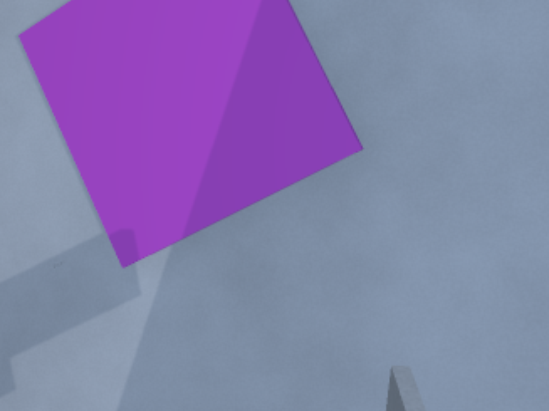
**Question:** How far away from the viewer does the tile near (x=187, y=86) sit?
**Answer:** It's about 9.2 inches away.

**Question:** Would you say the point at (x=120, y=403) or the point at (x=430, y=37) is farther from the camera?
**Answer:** That would be the point at (x=120, y=403).

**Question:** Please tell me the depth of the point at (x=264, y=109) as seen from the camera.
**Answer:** 8.9 inches, roughly.

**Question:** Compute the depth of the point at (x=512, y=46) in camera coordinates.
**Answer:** Approximately 8.3 inches.

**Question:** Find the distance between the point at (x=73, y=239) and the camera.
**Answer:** It's roughly 10.0 inches from the lens.

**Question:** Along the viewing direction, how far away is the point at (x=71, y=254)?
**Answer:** Estimated at 10.1 inches.

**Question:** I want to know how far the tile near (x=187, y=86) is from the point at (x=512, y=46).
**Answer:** roughly 3.8 inches

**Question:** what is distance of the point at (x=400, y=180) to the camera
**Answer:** 8.7 inches.

